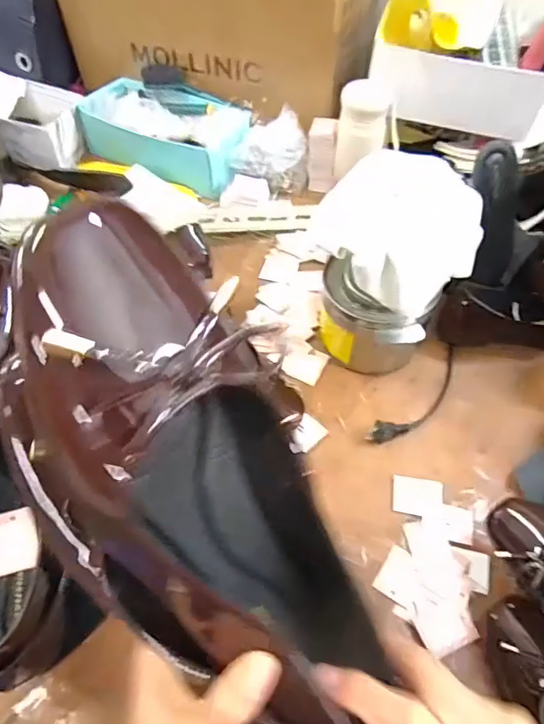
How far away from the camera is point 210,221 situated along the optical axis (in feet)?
2.552

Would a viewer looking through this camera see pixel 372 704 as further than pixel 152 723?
No

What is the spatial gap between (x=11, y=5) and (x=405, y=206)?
2.993 ft

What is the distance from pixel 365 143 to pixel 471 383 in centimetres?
39.7

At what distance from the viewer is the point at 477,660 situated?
43.8 cm

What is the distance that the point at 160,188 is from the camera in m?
0.842

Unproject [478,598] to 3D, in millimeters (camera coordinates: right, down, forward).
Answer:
(200, 230, 469)

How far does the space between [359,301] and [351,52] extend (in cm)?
57.7

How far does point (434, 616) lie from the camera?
45.8 cm

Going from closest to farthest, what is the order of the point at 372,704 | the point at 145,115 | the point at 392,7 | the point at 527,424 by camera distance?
the point at 372,704 → the point at 527,424 → the point at 392,7 → the point at 145,115

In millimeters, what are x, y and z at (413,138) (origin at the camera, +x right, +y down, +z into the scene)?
(249, -390, 883)

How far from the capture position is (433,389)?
619mm

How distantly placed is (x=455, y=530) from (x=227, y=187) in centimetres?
61.8

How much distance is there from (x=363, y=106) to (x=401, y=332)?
1.247 ft

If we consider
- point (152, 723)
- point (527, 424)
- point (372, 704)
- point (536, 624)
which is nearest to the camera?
point (372, 704)

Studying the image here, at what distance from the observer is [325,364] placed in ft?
2.099

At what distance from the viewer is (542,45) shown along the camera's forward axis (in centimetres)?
74.8

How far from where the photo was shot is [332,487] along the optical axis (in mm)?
546

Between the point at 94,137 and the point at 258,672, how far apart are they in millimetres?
958

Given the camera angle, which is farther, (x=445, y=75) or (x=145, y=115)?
(x=145, y=115)

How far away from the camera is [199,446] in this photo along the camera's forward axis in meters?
0.205

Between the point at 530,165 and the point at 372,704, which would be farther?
the point at 530,165

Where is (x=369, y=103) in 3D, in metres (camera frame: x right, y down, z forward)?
(0.142, -0.375, 0.733)
